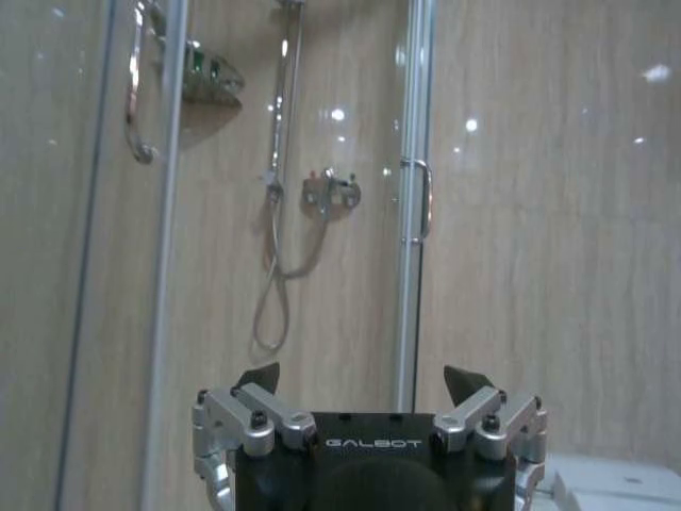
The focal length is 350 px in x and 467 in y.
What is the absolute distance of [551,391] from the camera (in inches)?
45.49

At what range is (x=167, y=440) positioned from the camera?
3.768 ft

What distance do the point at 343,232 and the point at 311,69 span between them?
46.7cm

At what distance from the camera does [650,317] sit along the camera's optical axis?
1.170 meters

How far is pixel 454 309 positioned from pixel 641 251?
25.77 inches

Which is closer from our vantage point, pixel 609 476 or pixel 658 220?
pixel 609 476

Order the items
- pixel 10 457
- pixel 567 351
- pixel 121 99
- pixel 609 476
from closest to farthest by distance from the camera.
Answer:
1. pixel 121 99
2. pixel 10 457
3. pixel 609 476
4. pixel 567 351

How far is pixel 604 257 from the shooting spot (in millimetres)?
1192

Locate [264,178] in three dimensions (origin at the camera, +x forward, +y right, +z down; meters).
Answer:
(1.129, -0.270, -0.196)

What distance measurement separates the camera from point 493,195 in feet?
4.005

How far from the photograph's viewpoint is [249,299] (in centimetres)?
120.0

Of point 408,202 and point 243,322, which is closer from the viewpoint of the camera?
point 408,202

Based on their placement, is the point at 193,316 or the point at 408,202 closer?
the point at 408,202

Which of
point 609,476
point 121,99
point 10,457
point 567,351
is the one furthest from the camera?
point 567,351

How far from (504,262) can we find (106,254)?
1.216 meters

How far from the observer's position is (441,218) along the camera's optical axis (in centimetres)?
121.9

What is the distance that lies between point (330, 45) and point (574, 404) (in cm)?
126.2

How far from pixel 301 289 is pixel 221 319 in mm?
287

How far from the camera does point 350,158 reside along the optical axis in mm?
1241

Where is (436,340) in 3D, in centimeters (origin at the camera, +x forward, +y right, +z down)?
(118.6, 30.6, 20.9)

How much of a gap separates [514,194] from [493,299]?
0.290 metres

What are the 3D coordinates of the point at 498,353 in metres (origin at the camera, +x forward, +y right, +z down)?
(1.176, 0.513, 0.243)

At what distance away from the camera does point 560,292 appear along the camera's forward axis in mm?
1188
